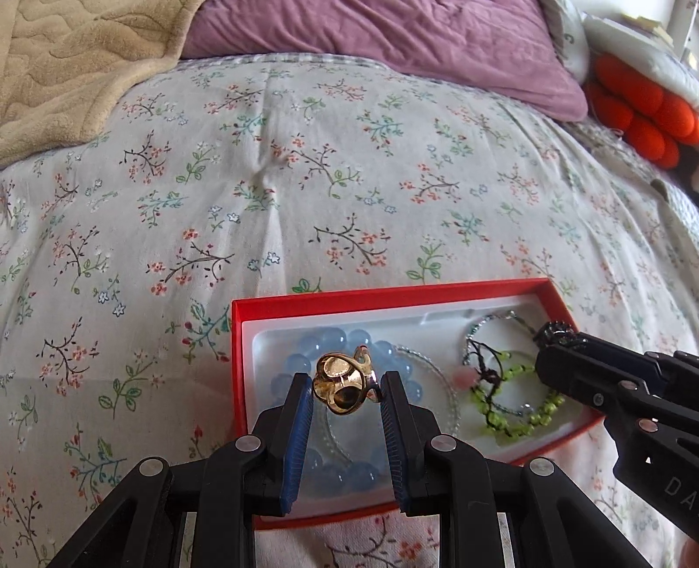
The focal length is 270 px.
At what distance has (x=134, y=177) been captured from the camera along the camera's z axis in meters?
0.24

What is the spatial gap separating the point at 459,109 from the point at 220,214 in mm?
304

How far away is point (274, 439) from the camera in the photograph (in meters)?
0.08

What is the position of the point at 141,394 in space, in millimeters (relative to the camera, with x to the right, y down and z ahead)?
(-113, 55, 142)

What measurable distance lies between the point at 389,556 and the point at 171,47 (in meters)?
0.64

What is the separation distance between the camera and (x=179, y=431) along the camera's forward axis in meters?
0.14

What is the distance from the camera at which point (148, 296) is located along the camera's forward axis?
0.579 ft

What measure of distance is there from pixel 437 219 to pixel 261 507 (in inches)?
9.49

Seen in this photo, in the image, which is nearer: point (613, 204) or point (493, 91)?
point (613, 204)

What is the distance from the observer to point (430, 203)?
26.6 centimetres

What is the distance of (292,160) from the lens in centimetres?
25.6

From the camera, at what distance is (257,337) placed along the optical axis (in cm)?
13.8

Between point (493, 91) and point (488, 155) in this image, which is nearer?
point (488, 155)

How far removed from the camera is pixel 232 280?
19.4cm

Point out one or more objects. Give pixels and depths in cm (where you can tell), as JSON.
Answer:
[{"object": "red box", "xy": [393, 297], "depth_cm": 15.2}, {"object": "gold ring", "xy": [343, 387]}]

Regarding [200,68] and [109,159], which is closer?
[109,159]

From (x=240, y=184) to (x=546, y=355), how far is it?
249 millimetres

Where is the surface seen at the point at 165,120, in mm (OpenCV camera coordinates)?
(-188, -177, 253)
